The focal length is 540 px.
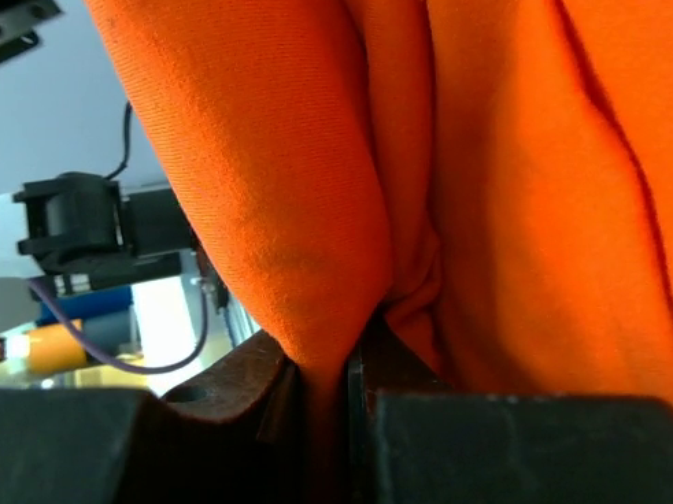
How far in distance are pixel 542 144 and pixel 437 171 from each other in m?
0.031

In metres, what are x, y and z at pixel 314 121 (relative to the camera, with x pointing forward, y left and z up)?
(0.089, 0.004, 0.022)

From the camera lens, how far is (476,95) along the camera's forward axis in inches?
3.58

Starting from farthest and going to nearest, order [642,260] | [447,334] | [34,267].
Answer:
[34,267], [447,334], [642,260]

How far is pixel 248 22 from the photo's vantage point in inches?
3.23

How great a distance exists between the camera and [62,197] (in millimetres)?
464

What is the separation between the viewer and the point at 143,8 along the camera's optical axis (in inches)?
3.12

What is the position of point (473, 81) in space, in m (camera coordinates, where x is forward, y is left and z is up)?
(0.090, -0.024, 0.029)

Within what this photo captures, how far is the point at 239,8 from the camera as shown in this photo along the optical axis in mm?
81

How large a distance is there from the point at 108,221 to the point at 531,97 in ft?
1.513

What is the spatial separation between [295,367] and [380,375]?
15mm

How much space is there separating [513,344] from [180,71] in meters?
0.077

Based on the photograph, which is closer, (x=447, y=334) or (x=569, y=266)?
(x=569, y=266)

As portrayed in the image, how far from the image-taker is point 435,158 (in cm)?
10.9

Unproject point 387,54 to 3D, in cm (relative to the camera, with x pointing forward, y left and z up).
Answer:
(9.6, -0.9, 3.6)

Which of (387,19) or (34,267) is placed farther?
(34,267)

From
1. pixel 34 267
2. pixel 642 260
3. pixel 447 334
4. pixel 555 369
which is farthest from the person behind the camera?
pixel 34 267

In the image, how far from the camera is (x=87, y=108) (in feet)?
2.396

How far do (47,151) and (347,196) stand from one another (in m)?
0.777

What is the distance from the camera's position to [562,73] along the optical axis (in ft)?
0.241

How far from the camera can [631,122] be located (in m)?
0.067

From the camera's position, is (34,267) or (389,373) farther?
(34,267)

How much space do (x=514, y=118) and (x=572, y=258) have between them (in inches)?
0.94
